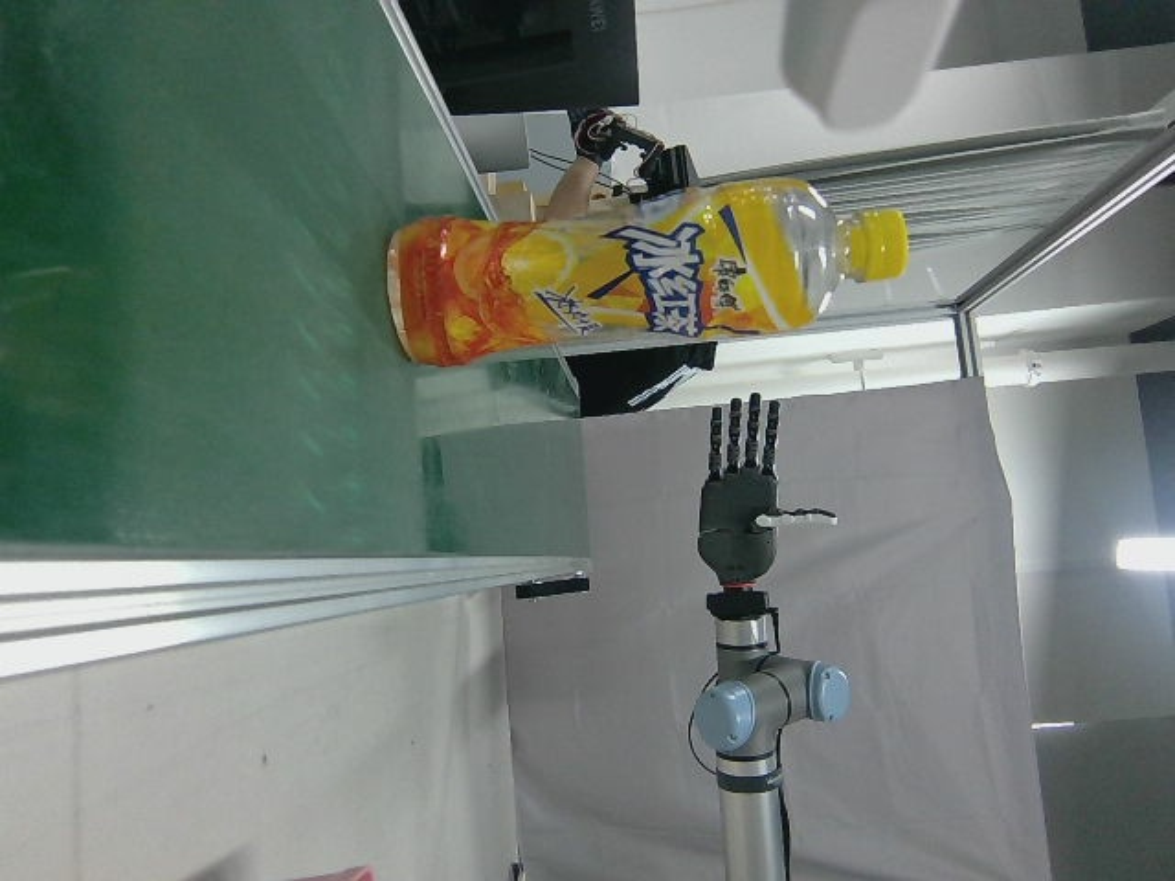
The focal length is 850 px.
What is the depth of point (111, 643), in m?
0.158
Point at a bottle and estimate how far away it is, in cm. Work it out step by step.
Location: (748, 257)
Edges: (390, 301), (906, 240)
Size in the image = sqrt((906 - 390)^2 + (301 - 240)^2) = 520 px
Real size ≈ 21.0 cm
Depth = focal length * real size / size in the image = 850 * 21.0 / 520 = 34.3 cm
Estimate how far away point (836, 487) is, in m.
1.551
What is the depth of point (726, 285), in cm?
32.2
